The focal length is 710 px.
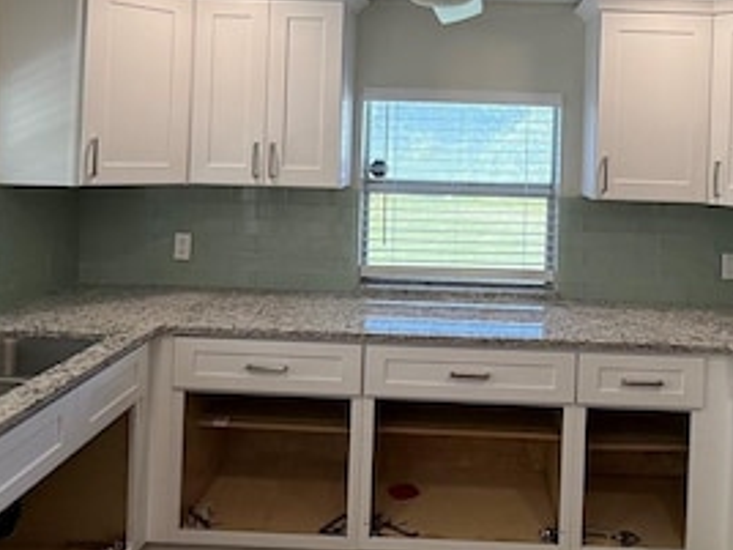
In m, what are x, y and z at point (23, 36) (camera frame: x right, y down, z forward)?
(-1.25, -0.90, 2.67)

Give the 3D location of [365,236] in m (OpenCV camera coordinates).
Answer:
(0.02, -0.20, 3.30)

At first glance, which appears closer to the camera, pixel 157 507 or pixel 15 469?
pixel 15 469

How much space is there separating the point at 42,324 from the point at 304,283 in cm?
105

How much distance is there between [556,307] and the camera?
304 centimetres

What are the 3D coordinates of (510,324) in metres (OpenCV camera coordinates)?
(0.57, 0.17, 2.77)

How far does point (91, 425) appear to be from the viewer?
92.7 inches

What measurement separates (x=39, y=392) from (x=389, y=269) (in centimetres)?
162

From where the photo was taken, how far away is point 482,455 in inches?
123

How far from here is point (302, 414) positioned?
9.73ft

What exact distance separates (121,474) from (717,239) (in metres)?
2.53

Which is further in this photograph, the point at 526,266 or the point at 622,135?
the point at 526,266

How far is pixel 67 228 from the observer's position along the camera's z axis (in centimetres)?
333

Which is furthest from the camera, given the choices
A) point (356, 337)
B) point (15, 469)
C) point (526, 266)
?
point (526, 266)

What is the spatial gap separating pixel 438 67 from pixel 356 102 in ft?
1.33

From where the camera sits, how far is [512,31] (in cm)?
301

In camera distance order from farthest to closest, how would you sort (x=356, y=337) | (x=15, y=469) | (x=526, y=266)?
(x=526, y=266) > (x=356, y=337) > (x=15, y=469)

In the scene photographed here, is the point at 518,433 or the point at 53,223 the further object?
the point at 53,223

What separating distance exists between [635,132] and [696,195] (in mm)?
347

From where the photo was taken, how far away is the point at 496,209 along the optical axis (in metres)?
3.22

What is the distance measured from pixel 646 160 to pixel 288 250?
5.31ft

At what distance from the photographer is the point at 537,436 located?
264 cm

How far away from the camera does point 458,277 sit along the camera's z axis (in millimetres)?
3271
